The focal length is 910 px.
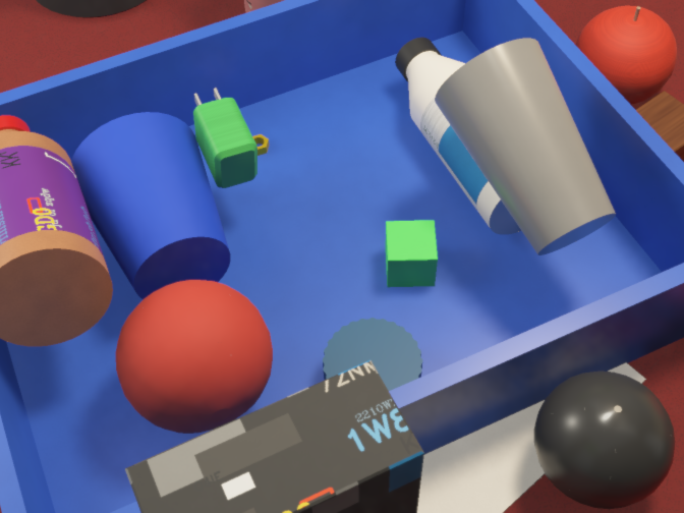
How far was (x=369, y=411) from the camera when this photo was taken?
1.007 ft

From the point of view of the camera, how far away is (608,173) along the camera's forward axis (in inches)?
22.78

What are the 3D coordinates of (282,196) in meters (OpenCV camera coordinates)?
(-0.040, -0.040, 0.606)

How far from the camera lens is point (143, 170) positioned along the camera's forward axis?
1.706ft

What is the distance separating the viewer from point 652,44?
0.60m

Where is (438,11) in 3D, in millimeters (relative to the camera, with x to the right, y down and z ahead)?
(70, -179, 668)

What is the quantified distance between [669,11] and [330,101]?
276mm

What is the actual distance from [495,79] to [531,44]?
33 millimetres

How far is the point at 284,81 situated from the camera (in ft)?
2.15

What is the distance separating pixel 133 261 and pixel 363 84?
0.24 m

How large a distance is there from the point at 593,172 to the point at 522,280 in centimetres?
9.5

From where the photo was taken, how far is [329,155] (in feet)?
2.05

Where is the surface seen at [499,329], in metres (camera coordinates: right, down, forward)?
(0.093, 0.043, 0.543)

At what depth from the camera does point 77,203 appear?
1.605 ft

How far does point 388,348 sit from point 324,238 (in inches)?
4.09

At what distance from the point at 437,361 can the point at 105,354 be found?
0.20 metres

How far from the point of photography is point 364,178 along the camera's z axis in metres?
0.61

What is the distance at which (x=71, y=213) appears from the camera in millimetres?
473
